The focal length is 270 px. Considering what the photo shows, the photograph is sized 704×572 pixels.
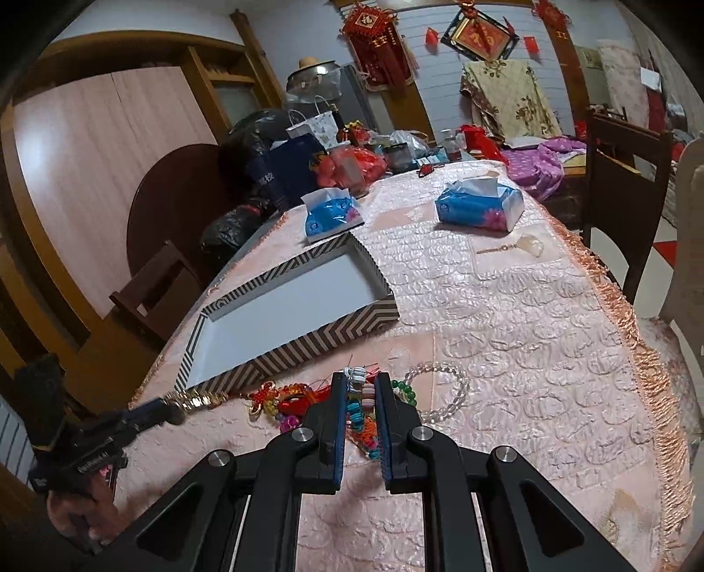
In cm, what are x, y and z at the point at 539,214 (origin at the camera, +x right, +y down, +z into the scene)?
(31.9, -16.9, 36.7)

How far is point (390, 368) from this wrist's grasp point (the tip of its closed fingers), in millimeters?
142

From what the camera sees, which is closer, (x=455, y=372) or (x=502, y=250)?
(x=455, y=372)

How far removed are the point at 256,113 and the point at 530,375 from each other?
5.570 ft

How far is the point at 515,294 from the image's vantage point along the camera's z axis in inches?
10.74

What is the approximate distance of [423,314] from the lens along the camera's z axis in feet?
1.002

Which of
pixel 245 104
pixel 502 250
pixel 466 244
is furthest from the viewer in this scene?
pixel 245 104

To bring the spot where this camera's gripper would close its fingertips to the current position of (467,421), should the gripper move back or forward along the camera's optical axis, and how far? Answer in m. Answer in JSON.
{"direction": "forward", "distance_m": 0.065}

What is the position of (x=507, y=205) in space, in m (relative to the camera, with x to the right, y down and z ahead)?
(0.237, -0.166, 0.347)

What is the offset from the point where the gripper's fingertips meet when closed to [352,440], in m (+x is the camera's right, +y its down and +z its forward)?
(-0.003, 0.075, 0.090)

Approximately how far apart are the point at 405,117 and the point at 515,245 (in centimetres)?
260.7

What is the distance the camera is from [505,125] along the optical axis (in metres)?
1.894

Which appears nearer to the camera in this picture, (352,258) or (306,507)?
(306,507)

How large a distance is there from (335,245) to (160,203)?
1096 millimetres

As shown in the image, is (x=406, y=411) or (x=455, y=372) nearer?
(x=406, y=411)

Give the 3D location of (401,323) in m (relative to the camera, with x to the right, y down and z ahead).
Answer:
(0.054, 0.013, 0.310)

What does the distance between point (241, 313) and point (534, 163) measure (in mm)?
2047

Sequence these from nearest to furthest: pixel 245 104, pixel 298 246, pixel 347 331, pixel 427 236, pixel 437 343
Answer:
pixel 437 343
pixel 347 331
pixel 427 236
pixel 298 246
pixel 245 104

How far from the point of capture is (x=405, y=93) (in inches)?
77.54

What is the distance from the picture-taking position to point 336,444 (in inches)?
2.84

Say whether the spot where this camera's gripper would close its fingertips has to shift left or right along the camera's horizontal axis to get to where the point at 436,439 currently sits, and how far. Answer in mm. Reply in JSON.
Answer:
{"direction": "right", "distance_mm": 23}

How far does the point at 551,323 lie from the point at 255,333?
0.400 m

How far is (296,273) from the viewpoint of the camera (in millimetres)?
489

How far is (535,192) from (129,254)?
2.227 m

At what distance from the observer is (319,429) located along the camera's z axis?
78mm

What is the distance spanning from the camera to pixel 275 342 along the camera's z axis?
1.211 ft

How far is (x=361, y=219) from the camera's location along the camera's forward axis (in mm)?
574
